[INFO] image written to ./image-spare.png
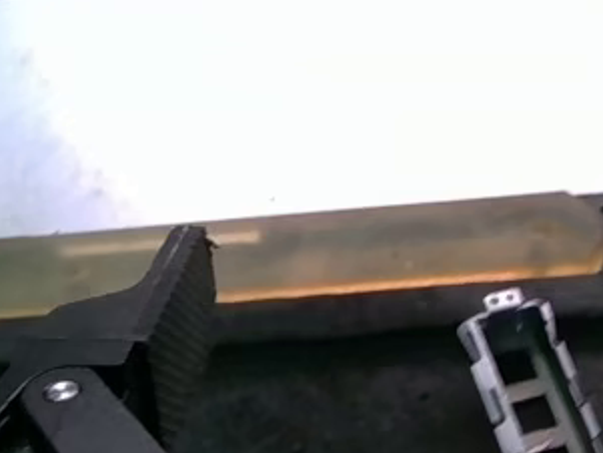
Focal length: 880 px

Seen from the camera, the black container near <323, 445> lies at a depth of 31.8 cm.
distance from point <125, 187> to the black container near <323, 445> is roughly 18.8 cm
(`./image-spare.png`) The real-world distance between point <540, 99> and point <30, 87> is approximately 28.5 cm.
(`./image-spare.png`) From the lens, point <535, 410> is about 30.9 cm away.
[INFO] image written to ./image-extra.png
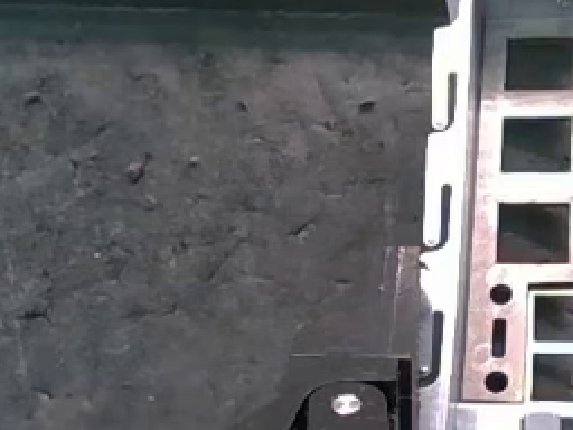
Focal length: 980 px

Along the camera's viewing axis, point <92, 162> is 20.6 cm out.
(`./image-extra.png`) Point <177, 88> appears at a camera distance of 21.4 cm.
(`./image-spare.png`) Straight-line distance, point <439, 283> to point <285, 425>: 8.4 cm.
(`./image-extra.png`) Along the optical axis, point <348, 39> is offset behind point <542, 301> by 6.7 cm.
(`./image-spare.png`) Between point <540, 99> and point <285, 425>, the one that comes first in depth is point <285, 425>.
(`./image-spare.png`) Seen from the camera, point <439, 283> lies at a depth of 35.3 cm.
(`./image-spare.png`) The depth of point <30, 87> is 51.4 cm.
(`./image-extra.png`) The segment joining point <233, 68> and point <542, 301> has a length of 9.3 cm.
